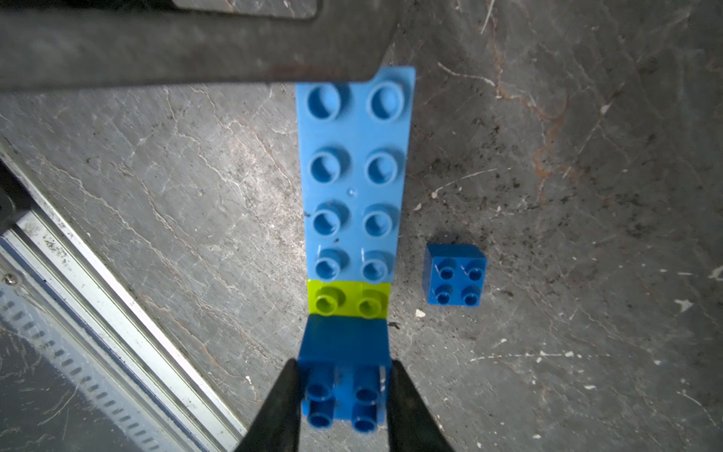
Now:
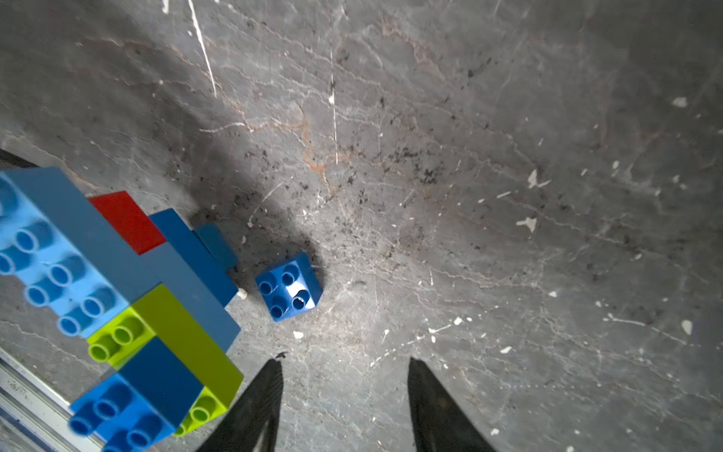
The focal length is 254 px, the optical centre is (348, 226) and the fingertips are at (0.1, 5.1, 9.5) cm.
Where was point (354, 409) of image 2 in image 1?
[433, 387]
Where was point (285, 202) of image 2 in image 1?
[486, 190]
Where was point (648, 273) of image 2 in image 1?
out of view
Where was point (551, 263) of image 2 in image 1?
[674, 340]
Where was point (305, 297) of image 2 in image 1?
[478, 296]
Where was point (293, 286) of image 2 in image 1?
[475, 282]
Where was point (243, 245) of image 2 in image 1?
[414, 212]
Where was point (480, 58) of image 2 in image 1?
out of view
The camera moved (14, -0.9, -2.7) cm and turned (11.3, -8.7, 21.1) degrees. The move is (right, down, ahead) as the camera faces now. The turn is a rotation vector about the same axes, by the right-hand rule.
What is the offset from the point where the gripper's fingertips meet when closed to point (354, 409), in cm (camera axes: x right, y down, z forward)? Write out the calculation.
In image 1: (433, 387)
Lens distortion: small
With the camera's turn undone = (433, 387) rotated by (-11.3, 8.7, -21.1) degrees = (574, 424)
Parallax in x = 574 - 354 = 220 px
Pixels from centre = 574 - 348 = 226 px
Depth = (focal length * move right - pixels from centre * move ahead) / parallax = (254 * 14 - 226 * (-2.7)) / 220 = (3556 - (-610.2)) / 220 = 4166.2 / 220 = 18.9 cm
Right of the camera ~ 0.5 cm
Down from the camera ~ 12.7 cm
Offset = (right, down, depth) - fingertips = (0.5, 12.7, 18.9) - (0.1, 5.1, 9.5) = (0.4, 7.6, 9.4) cm
Between the fingers? no
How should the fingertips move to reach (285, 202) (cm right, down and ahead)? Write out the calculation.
In image 1: (486, 190)
Lens distortion: small
With the camera's turn undone = (486, 190) rotated by (-11.3, 8.7, -21.1) degrees = (520, 181)
Parallax in x = 520 - 285 = 235 px
Pixels from centre = 520 - 348 = 172 px
Depth = (focal length * move right - pixels from centre * move ahead) / parallax = (254 * 14 - 172 * (-2.7)) / 235 = (3556 - (-464.4)) / 235 = 4020.4 / 235 = 17.1 cm
Right of the camera = (x - centre x) * depth / focal length = (285 - 348) * 17.1 / 254 = -4.2 cm
Down from the camera = (y - centre y) * depth / focal length = (202 - 226) * 17.1 / 254 = -1.6 cm
Offset = (right, down, depth) - fingertips = (-4.2, -1.6, 17.1) - (0.1, 5.1, 9.5) = (-4.3, -6.7, 7.6) cm
Between the fingers? no
